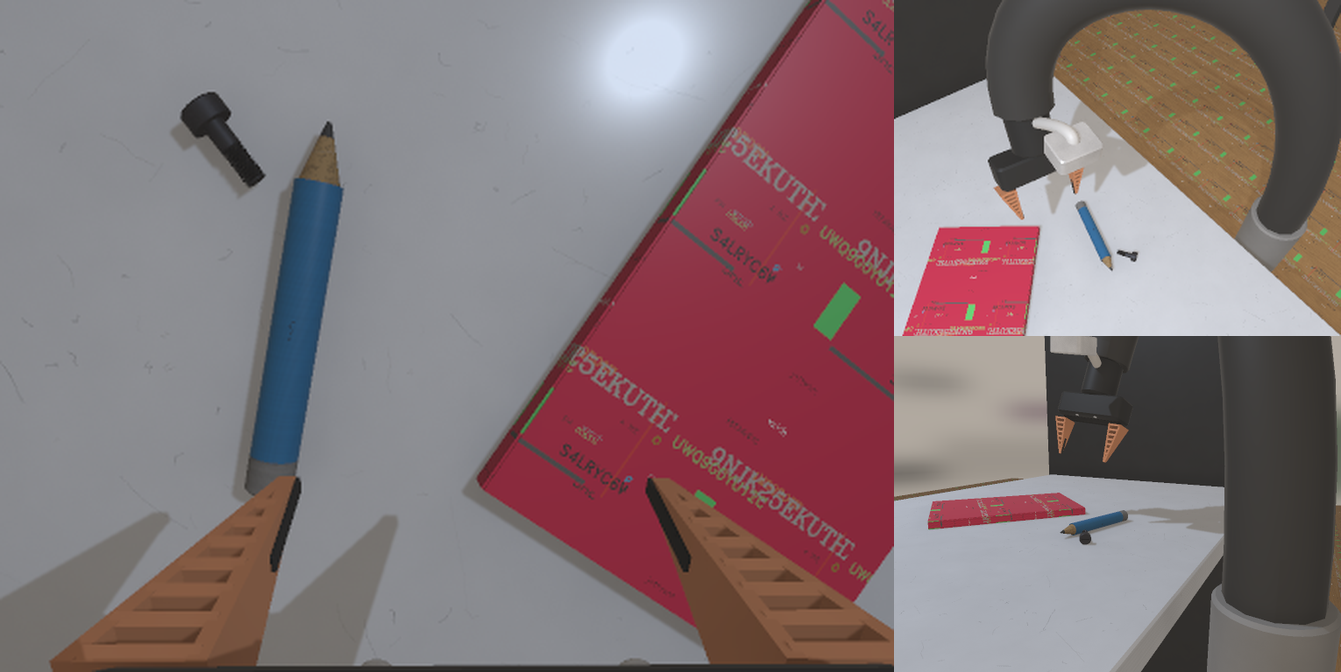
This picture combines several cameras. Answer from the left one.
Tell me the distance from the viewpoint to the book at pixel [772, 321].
25.1 centimetres
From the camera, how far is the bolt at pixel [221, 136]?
21.6 centimetres
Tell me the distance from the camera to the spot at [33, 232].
22.2 centimetres
